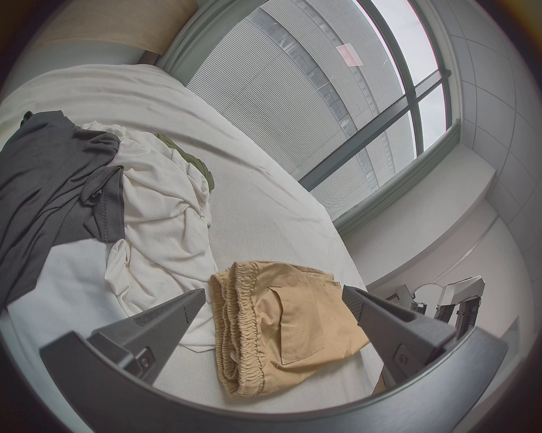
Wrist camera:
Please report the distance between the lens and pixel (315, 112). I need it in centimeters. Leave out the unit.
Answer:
103
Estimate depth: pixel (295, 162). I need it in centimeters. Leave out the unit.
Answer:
135
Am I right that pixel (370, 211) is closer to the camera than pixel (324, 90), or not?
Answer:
no
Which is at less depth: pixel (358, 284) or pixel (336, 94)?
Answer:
pixel (358, 284)
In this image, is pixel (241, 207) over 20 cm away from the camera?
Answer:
yes
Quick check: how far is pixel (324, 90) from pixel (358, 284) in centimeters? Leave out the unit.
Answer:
147
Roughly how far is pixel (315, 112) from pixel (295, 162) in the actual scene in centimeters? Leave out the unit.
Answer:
49
